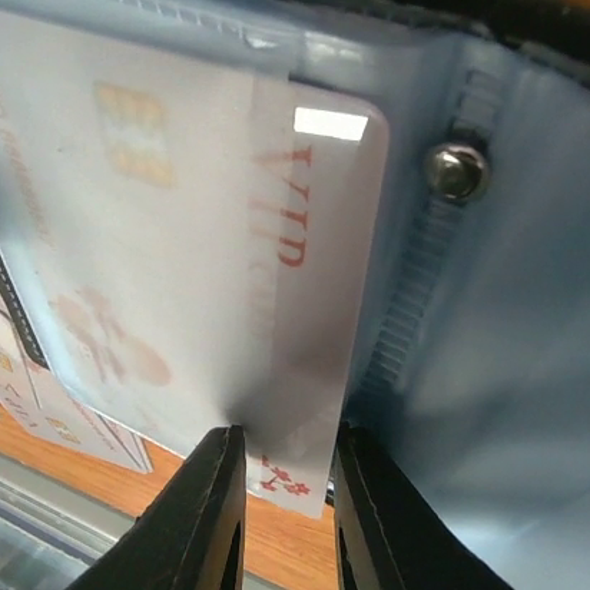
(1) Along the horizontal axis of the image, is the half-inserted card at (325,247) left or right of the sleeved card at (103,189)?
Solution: right
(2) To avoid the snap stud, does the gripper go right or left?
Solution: left
